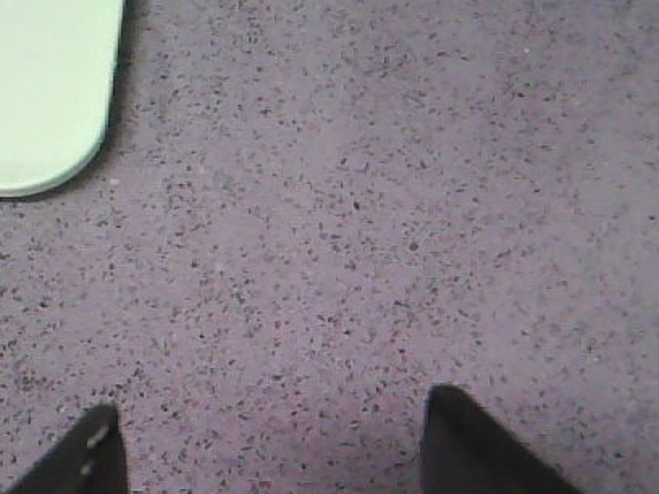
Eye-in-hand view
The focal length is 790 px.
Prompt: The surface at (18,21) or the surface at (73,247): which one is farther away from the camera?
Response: surface at (18,21)

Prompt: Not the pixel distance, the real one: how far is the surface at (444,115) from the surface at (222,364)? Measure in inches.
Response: 5.3

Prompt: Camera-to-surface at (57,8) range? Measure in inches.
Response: 13.1

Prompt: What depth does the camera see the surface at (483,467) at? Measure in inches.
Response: 3.6

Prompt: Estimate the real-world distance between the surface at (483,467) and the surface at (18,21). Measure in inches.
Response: 12.0

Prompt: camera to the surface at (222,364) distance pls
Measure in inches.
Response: 10.5

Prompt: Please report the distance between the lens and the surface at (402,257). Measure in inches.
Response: 11.5

